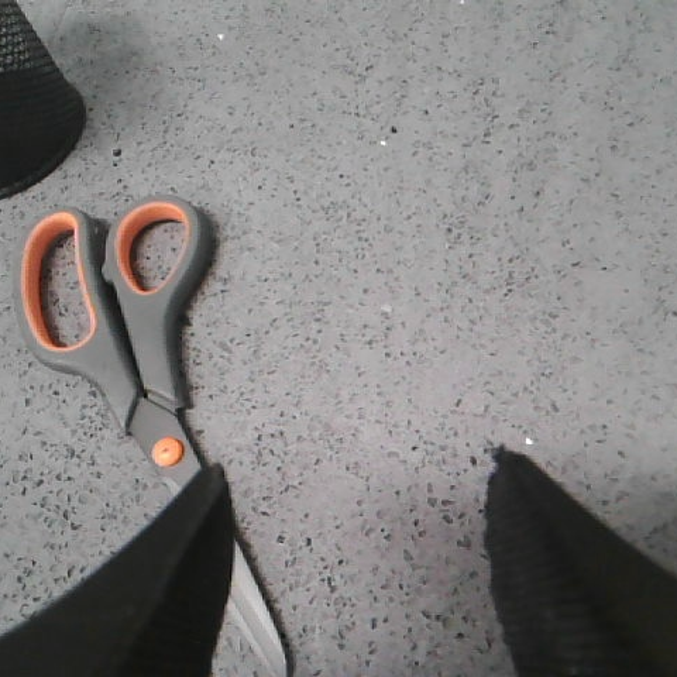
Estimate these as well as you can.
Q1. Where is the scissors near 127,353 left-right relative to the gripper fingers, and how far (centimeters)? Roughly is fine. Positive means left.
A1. 8

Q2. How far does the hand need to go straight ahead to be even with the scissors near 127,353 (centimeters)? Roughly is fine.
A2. 13

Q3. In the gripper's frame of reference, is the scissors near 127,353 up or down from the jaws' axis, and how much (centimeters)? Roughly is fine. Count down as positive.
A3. 3

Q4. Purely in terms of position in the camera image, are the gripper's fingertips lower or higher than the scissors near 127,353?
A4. lower

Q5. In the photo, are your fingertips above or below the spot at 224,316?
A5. below

